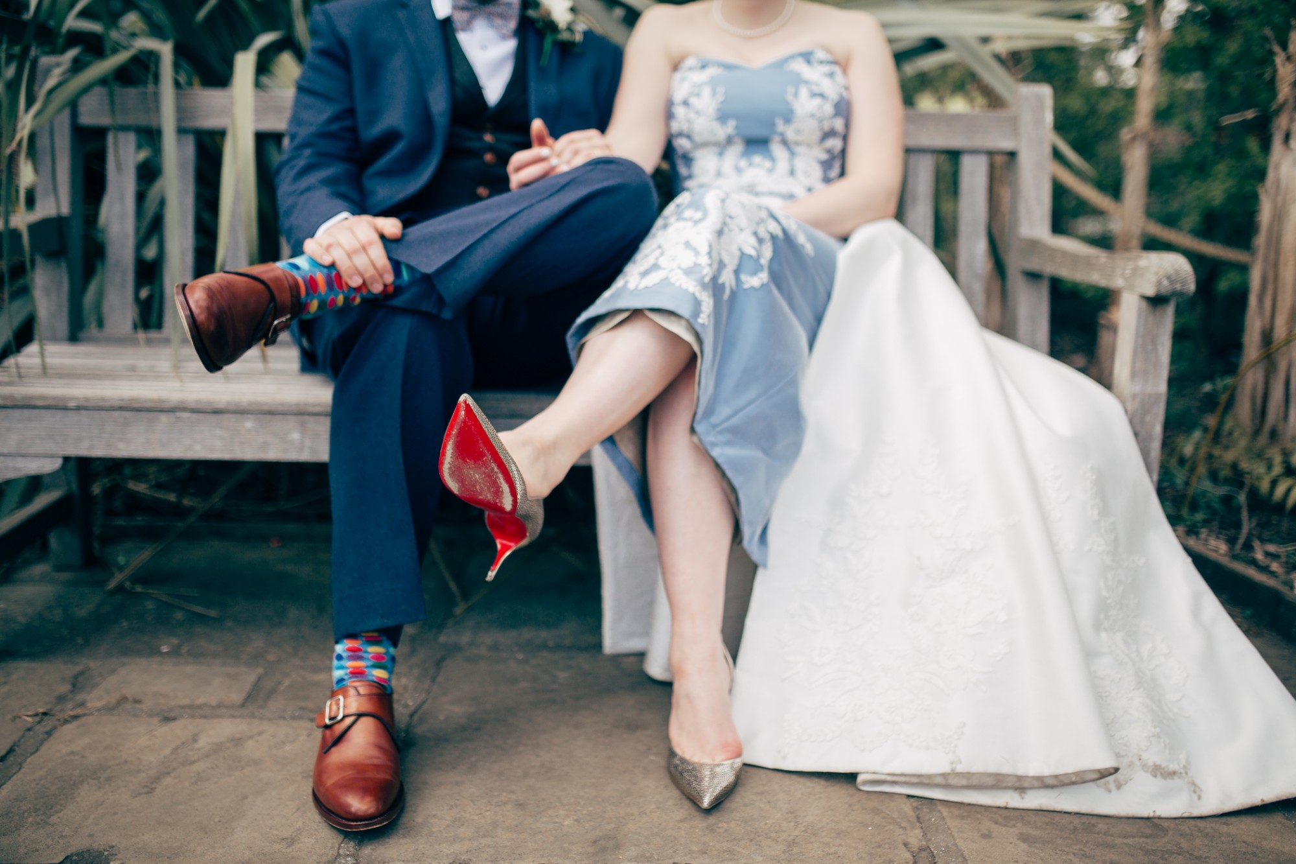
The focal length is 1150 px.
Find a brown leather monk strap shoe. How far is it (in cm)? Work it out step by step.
Pixel: (358, 759)
Endpoints: (358, 681), (358, 830)
Span in the image = 830 − 681 = 149 px
True span ≈ 18.0 cm
Depth = focal length × true span / span in the image = 1150 × 18.0 / 149 = 138.9 cm
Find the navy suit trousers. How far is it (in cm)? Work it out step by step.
Pixel: (452, 354)
Endpoints: (335, 634), (596, 160)
Span in the image = √((596 − 335)² + (634 − 160)²) = 541 px
True span ≈ 72.4 cm
Depth = focal length × true span / span in the image = 1150 × 72.4 / 541 = 153.9 cm
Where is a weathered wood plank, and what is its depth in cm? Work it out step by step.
Pixel: (277, 120)
Endpoints: (76, 107), (1016, 133)
Span in the image = √((1016 − 76)² + (133 − 107)²) = 940 px
True span ≈ 169.6 cm
Depth = focal length × true span / span in the image = 1150 × 169.6 / 940 = 207.5 cm
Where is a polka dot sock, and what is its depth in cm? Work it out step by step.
Pixel: (333, 288)
Endpoints: (297, 286), (421, 277)
Span in the image = √((421 − 297)² + (286 − 277)²) = 124 px
True span ≈ 16.3 cm
Depth = focal length × true span / span in the image = 1150 × 16.3 / 124 = 151.2 cm
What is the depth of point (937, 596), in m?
1.510
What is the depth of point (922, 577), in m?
1.526
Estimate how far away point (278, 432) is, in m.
1.667
